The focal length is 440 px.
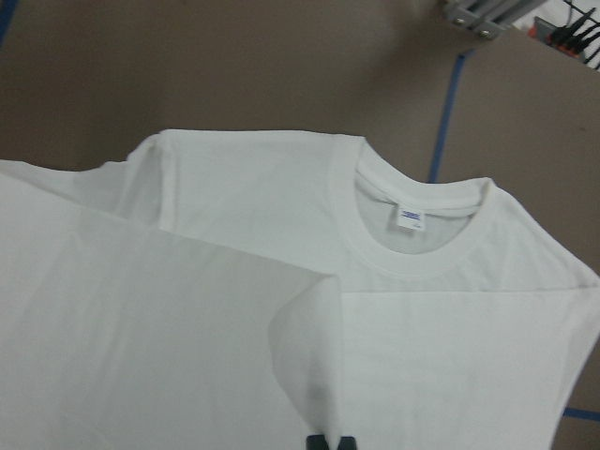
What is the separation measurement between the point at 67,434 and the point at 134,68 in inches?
11.36

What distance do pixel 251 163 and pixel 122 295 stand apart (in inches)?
5.96

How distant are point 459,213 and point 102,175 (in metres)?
0.336

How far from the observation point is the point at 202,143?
368 millimetres

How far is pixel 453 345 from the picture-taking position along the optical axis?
43.2 centimetres

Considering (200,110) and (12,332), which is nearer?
(12,332)

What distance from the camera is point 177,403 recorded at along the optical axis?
34.4cm

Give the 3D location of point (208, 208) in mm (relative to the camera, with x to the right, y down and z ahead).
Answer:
(-77, -16, 366)

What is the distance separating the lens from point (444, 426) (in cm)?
42.2

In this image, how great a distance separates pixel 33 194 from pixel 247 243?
167mm

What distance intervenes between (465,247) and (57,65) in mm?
401

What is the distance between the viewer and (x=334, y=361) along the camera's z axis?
0.165m

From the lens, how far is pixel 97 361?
13.12 inches

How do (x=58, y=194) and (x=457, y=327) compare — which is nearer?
(x=58, y=194)

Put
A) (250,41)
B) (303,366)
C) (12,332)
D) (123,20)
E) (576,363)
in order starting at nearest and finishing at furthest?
(303,366), (12,332), (123,20), (250,41), (576,363)

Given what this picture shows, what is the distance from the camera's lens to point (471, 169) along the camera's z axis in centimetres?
45.5

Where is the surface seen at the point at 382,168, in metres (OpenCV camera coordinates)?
(0.079, -0.057, 0.421)

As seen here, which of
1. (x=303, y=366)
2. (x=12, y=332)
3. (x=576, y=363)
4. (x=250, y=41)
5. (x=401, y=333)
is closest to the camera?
(x=303, y=366)

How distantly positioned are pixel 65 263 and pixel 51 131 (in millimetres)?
102

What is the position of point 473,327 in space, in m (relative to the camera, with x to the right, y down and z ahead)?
(0.175, 0.101, 0.441)

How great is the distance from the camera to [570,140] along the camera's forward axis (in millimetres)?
502

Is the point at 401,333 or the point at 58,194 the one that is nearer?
the point at 58,194

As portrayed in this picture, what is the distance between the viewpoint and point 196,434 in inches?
13.57
